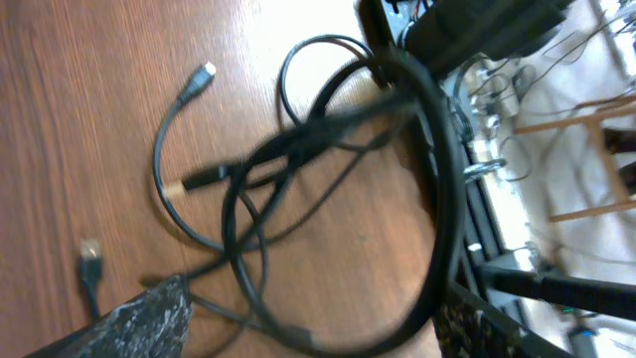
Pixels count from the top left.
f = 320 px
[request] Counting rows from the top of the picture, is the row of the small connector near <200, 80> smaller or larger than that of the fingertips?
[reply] Smaller
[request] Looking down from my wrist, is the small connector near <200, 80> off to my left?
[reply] Yep
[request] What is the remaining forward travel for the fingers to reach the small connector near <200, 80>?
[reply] 23.9 cm
